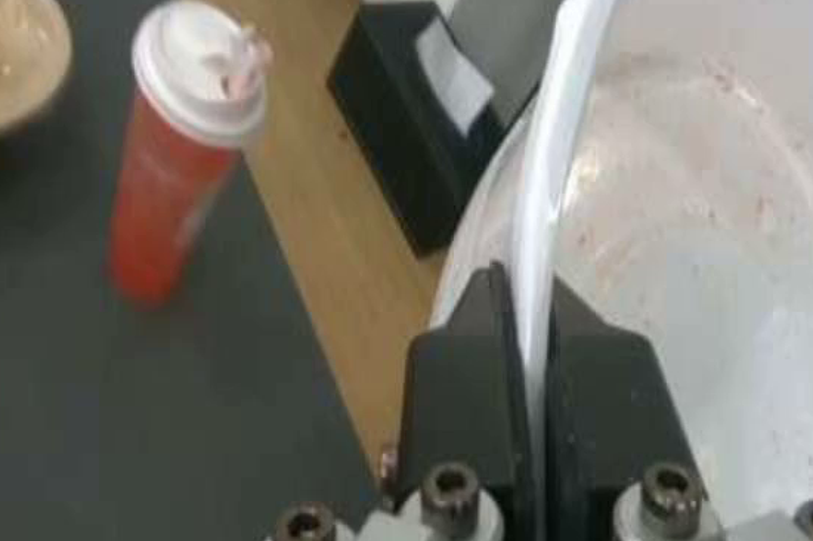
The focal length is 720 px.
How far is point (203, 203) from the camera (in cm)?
52.9
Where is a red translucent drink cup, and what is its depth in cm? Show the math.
Location: (200, 92)
Edges: (125, 146), (238, 160)
Size in the image = √((238 - 125)² + (160 - 146)²) = 114 px
Physical size ≈ 7.6 cm
Depth = focal length × physical size / size in the image = 720 × 7.6 / 114 = 48.0 cm
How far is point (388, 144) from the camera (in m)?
0.796
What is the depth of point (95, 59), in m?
0.675
